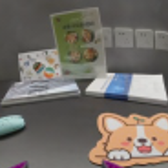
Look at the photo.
farther from camera (the corgi-shaped mat near 143,137 vs the spot at 48,112): spot at 48,112
the pale green mouse near 8,126–the spot at 165,134 distance (cm): 40.7
lens-to-spot at 148,0 distance (cm): 65.0
dist the dark table near 57,132 to the spot at 132,77 (cm): 43.2
the pale green mouse near 8,126 depth (cm): 37.4
